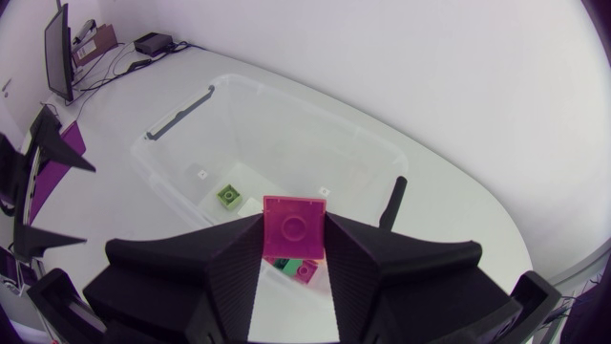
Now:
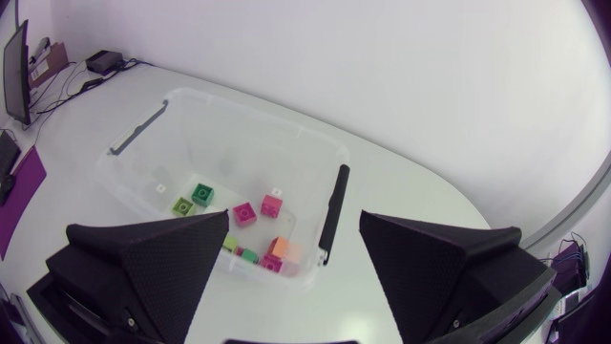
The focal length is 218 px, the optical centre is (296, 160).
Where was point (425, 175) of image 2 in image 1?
[475, 190]
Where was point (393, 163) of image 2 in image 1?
[446, 174]
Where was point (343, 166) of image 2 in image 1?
[400, 178]
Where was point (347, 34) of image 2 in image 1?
[408, 30]
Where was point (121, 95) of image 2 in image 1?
[169, 76]
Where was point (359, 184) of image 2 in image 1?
[409, 193]
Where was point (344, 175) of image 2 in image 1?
[400, 188]
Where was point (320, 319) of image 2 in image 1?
hidden
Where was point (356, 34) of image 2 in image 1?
[418, 31]
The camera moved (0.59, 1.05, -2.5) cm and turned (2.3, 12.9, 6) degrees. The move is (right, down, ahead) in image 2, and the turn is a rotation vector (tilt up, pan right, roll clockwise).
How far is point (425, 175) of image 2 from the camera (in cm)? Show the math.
Match in image 1: (475, 190)
Lens distortion: too large to triangulate
Depth: about 54.0 cm
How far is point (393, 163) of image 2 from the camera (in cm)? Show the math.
Match in image 1: (446, 174)
Lens distortion: too large to triangulate
Depth: about 54.1 cm
